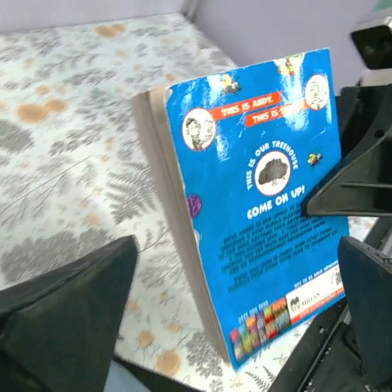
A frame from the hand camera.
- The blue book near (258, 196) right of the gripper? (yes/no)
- yes
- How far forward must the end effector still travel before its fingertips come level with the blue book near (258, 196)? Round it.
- About 6 cm.
